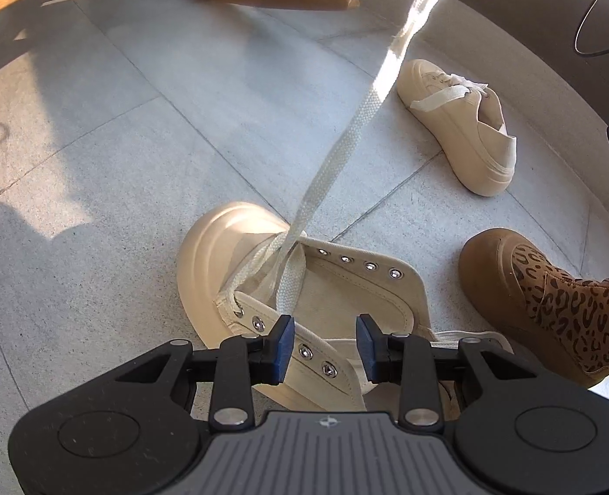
The scene depth at the spot at pixel (492, 216) is 37.7 centimetres.
Of the spot at pixel (295, 372) and the grey tiled floor @ (155, 138), the lower depth value goes to the spot at pixel (295, 372).
The cream canvas sneaker @ (303, 286) lies at roughly 20.8 centimetres from the camera.
The distance between the lens and the spot at pixel (467, 250) is 31.3 centimetres.
From the lens, the spot at pixel (274, 103) is about 38.8 centimetres away.
From where the picture was taken, the spot at pixel (178, 467) is about 4.2 centimetres away.
